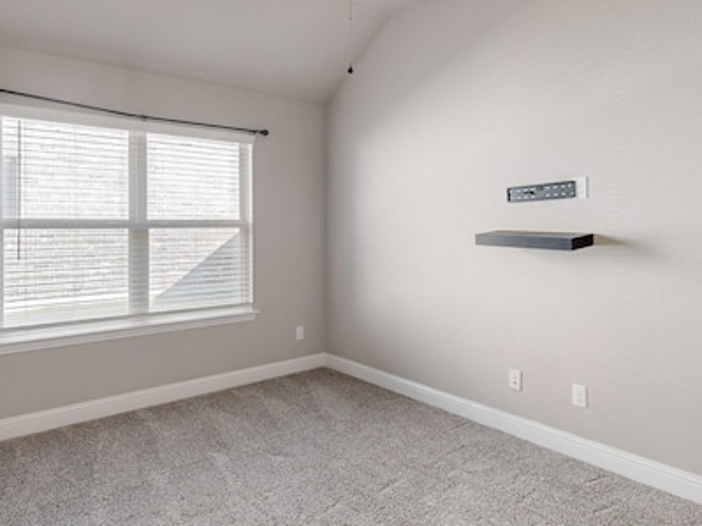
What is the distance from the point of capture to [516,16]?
2.94m

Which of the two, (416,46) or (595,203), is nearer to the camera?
(595,203)

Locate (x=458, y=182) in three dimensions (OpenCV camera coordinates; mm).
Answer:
(684, -541, 3319)

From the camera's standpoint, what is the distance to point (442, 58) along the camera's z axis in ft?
10.9

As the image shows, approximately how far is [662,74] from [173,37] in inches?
109

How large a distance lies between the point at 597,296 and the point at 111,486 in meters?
2.63

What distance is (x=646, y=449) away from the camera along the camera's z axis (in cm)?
269

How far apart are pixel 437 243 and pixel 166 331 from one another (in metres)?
2.01

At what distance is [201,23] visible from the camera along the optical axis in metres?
3.05

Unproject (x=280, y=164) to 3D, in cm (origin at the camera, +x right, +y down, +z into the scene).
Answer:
(-60, -83, 405)

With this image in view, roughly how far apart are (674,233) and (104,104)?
3307 millimetres

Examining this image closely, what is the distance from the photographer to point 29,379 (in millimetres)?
2915

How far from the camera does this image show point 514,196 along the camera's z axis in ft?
9.94

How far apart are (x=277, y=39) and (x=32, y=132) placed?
1753 mm

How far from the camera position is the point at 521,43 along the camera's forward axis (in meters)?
2.93

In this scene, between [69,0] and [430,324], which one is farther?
[430,324]

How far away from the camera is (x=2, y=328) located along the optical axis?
2.84 m

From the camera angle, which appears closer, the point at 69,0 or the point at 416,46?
the point at 69,0

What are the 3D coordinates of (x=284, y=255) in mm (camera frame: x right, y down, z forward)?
(-576, -70, 4150)

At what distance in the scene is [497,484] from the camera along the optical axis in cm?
262

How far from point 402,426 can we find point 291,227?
1.79 metres
